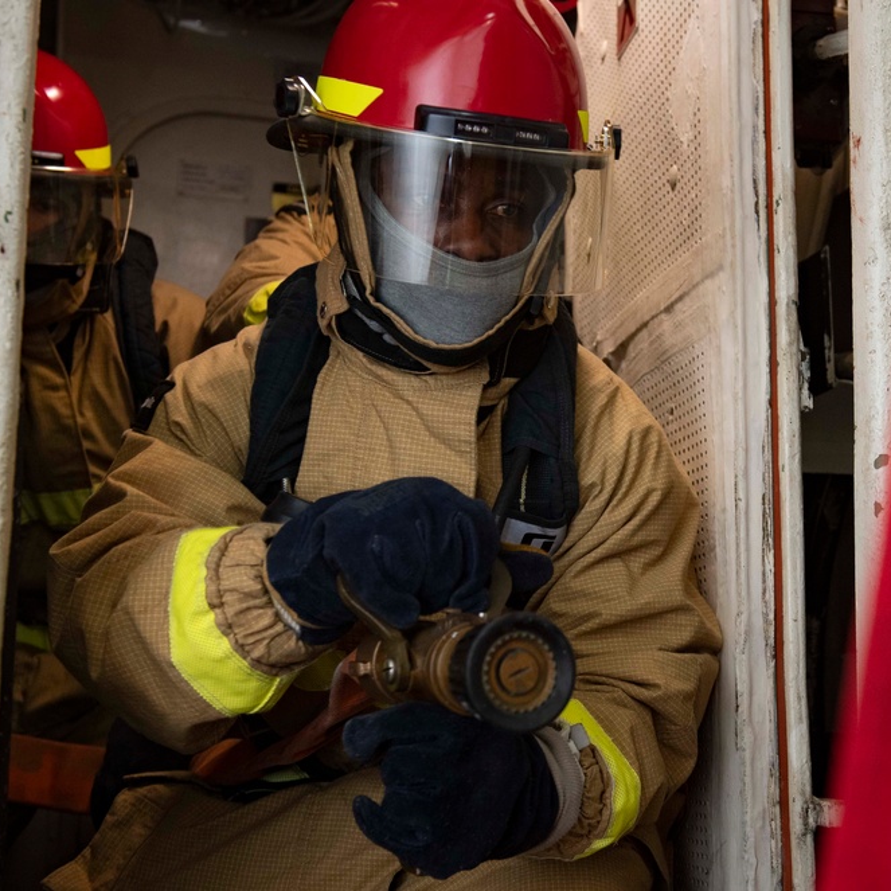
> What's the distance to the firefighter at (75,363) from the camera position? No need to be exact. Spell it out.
Two hundred forty-seven centimetres
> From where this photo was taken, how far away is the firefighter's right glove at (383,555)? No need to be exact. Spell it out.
One hundred thirty-nine centimetres
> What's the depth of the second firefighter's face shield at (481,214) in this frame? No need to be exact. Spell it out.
One hundred seventy-seven centimetres
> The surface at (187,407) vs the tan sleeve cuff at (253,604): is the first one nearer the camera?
No
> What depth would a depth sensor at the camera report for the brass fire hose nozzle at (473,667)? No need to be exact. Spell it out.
One hundred thirty centimetres
